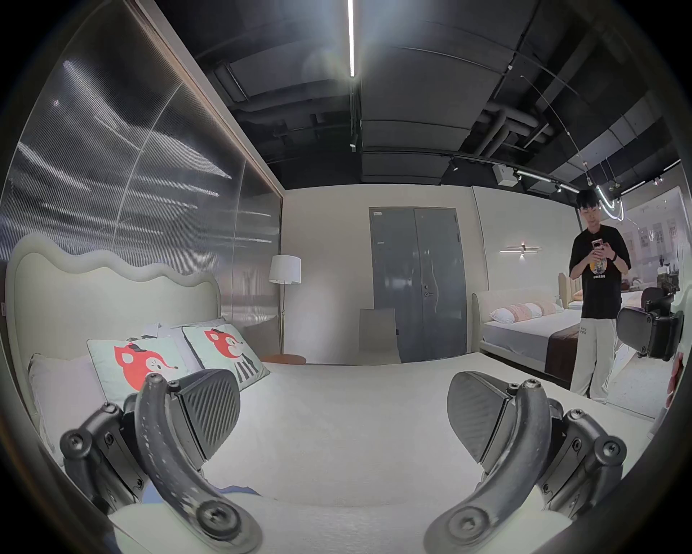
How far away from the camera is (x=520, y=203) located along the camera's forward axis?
2.851 m

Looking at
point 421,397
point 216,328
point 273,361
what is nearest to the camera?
point 421,397

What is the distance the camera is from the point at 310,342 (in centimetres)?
280.2

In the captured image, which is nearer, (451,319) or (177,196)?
(177,196)

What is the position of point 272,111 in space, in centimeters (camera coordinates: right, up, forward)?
(-105.5, 235.5, 216.8)

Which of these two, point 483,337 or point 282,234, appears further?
point 282,234

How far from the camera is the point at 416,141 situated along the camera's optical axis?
81.54 inches

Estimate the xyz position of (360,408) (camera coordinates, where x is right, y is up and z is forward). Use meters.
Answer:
(0.055, -0.529, 0.718)

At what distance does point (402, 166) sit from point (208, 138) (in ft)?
8.105

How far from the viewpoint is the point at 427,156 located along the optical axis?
232.8cm

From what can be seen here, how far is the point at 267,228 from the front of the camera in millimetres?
2585

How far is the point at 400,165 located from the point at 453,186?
1.146m

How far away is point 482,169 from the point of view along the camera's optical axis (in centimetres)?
301.2

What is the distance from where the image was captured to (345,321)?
9.281 ft

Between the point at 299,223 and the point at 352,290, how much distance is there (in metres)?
1.302

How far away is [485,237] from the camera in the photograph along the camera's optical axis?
2836 mm

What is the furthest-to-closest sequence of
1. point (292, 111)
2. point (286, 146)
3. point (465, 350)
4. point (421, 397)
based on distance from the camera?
point (286, 146), point (465, 350), point (292, 111), point (421, 397)

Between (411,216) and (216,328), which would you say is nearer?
(216,328)

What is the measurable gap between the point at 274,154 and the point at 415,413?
416.2cm

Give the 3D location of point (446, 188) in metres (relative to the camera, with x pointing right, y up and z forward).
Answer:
(1.685, 1.485, 2.983)

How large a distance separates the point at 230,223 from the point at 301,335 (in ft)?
5.941

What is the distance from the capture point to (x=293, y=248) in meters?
3.002

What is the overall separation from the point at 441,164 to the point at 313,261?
7.794 ft
